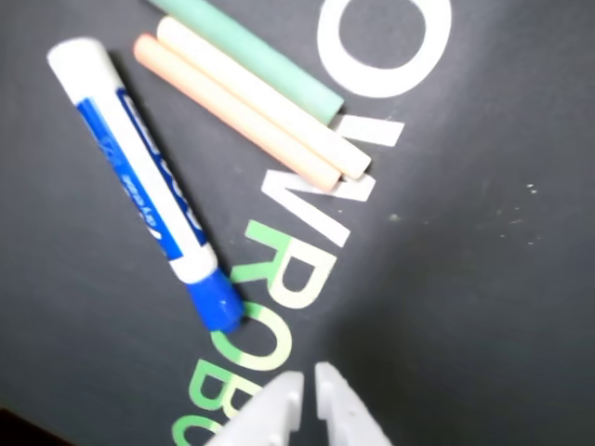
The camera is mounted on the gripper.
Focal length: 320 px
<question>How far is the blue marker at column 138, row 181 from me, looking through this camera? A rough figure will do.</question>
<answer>~12 centimeters</answer>
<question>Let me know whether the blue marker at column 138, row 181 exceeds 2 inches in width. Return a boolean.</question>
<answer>false</answer>
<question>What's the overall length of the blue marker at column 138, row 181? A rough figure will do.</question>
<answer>~12 centimeters</answer>
